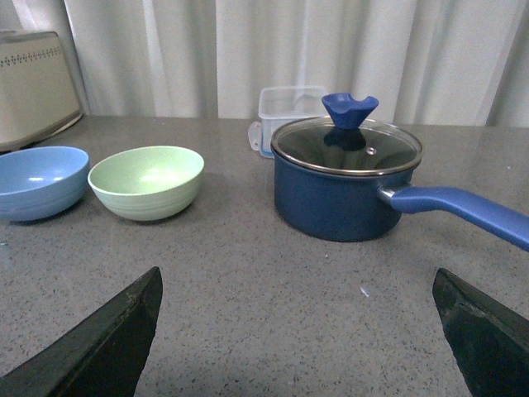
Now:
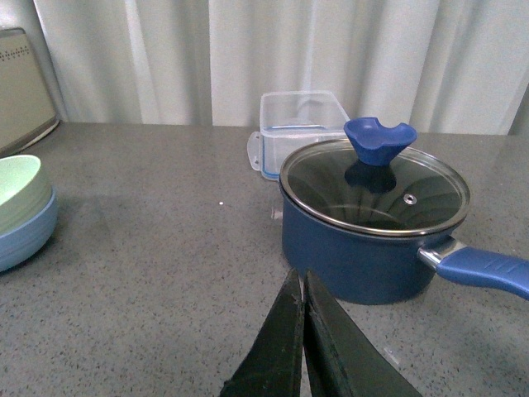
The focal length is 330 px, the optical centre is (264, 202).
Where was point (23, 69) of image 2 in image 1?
[55, 67]
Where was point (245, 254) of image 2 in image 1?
[243, 208]
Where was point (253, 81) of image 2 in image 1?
[254, 78]
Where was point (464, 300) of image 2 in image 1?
[421, 240]
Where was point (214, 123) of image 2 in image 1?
[219, 116]
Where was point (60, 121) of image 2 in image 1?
[83, 114]
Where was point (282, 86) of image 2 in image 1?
[280, 82]
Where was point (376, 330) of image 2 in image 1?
[346, 258]
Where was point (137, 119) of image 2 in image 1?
[151, 113]
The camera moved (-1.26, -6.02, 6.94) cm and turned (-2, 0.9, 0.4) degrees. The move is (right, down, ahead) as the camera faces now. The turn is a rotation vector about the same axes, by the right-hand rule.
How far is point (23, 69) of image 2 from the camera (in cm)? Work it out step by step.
In image 1: (55, 67)
Lens distortion: small
With the camera's turn undone = (55, 67) rotated by (2, -0.9, -0.4) degrees = (43, 53)
Parallax in x = 43 − 23 = 20 px
Pixels from centre = 43 − 264 = -221 px
Depth = (focal length × move right − pixels from centre × move ahead) ÷ parallax = (330 × (-1.26) − (-221) × 6.94) ÷ 20 = (-415.8 − (-1533.74)) ÷ 20 = 1117.94 ÷ 20 = 55.9 cm
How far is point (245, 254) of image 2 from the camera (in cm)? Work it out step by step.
In image 1: (243, 208)
Lens distortion: small
With the camera's turn undone = (243, 208) rotated by (2, -0.9, -0.4) degrees = (238, 197)
Parallax in y = 197 − 254 = -57 px
Pixels from centre = 197 − 202 = -5 px
Depth = (focal length × move down − pixels from centre × move ahead) ÷ parallax = (330 × (-6.02) − (-5) × 6.94) ÷ (-57) = (-1986.6 − (-34.7)) ÷ (-57) = -1951.9 ÷ (-57) = 34.2 cm
